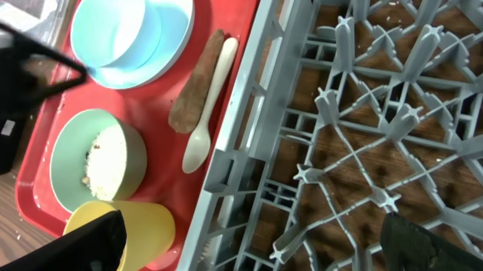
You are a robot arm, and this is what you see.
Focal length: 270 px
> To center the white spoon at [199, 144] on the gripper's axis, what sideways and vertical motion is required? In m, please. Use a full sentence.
It's 0.059 m to the left and 0.068 m down in the gripper's frame.
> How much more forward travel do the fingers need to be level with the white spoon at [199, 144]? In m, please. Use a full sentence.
The forward distance from the fingertips along the gripper's pointing direction to the white spoon at [199, 144] is 0.187 m.
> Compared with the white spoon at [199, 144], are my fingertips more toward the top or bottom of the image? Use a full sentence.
The fingertips are nearer the bottom of the image than the white spoon at [199, 144].
